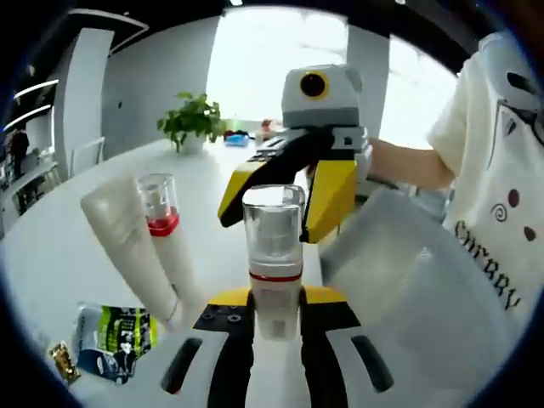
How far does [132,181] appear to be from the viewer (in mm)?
106

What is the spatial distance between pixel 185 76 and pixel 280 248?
2.808 m

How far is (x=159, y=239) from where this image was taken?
0.460ft

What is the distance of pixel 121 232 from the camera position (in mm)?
91

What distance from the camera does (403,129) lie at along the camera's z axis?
6.485 ft

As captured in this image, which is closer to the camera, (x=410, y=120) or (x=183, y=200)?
(x=183, y=200)

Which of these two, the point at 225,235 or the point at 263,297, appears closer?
the point at 263,297

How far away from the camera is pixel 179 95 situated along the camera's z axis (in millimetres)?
769

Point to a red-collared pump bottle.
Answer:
(163, 238)

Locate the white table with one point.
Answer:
(51, 247)

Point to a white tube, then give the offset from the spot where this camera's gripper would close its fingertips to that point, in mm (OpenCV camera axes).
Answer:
(127, 247), offset (-105, -18, -30)

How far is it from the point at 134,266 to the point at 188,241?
212 mm

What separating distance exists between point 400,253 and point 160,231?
0.275m

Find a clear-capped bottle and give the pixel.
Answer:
(274, 255)

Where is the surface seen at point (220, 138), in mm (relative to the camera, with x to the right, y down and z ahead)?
(-446, -519, 1341)

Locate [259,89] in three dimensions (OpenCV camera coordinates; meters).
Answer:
(-0.207, -1.450, 1.966)

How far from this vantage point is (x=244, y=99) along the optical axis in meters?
2.037

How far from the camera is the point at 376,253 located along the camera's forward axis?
22.0 centimetres

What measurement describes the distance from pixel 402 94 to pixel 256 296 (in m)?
2.897

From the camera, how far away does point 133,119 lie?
2.001 m

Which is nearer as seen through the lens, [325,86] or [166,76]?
[325,86]
